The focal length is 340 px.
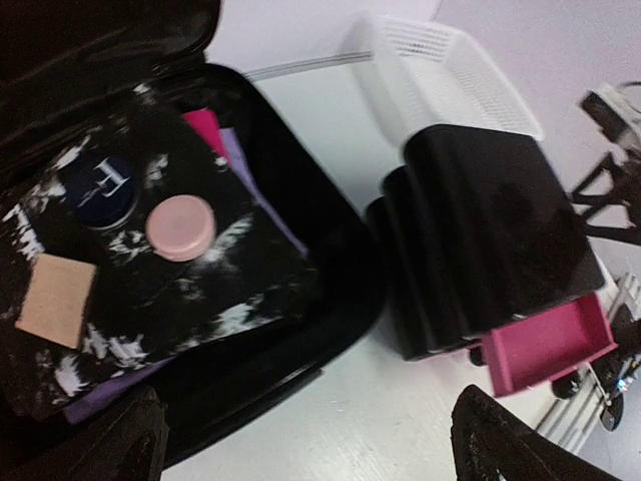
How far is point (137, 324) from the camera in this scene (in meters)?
0.23

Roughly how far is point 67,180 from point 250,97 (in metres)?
0.23

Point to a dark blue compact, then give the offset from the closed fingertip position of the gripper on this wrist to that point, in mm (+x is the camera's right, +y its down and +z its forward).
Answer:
(100, 190), offset (-172, -89, 150)

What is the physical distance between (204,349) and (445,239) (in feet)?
0.74

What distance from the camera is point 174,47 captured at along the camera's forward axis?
1.239 ft

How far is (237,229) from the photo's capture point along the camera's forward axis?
0.912 feet

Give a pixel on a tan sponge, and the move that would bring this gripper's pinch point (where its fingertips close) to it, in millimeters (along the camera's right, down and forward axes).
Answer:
[55, 301], offset (-200, -1, 120)

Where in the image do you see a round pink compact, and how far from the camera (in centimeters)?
(180, 225), 25.3 centimeters

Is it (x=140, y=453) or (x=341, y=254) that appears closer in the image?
(x=140, y=453)

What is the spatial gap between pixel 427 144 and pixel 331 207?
4.31 inches

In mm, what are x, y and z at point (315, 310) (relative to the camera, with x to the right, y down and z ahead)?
(3, 68, 307)

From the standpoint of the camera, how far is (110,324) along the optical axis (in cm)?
22.1

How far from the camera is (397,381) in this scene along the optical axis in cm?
35.7

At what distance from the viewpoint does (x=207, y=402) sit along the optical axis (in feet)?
0.77

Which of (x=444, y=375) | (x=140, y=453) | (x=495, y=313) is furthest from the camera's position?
(x=444, y=375)

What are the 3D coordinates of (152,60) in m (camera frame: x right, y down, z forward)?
(-0.201, -0.220, 0.362)

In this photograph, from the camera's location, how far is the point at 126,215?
10.13 inches

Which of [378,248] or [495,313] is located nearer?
[495,313]

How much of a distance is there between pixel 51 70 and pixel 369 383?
0.54 m

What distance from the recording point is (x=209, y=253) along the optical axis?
26.3cm

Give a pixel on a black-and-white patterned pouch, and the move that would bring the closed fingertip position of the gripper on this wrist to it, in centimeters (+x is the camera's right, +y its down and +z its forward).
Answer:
(190, 291), offset (-9.1, -1.0, 15.5)
